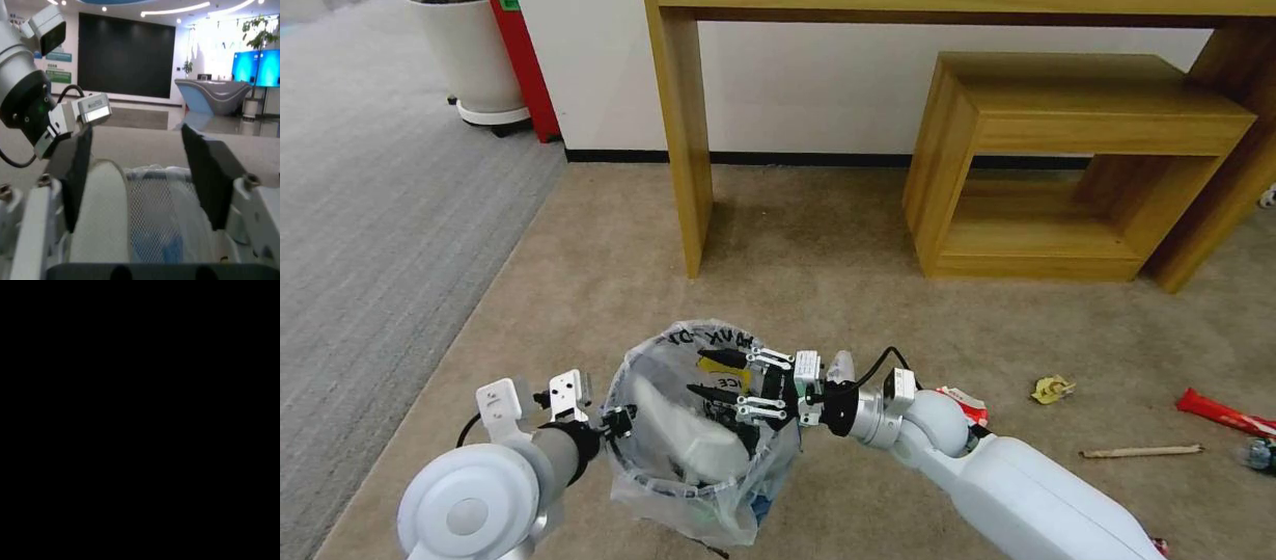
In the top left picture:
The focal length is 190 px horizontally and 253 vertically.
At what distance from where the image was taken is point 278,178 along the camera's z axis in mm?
1500

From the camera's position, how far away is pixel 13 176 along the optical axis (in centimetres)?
113.1

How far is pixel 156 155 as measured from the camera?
178.0 centimetres

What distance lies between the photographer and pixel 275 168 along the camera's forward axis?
1.667m

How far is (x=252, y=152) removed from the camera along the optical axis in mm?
2030
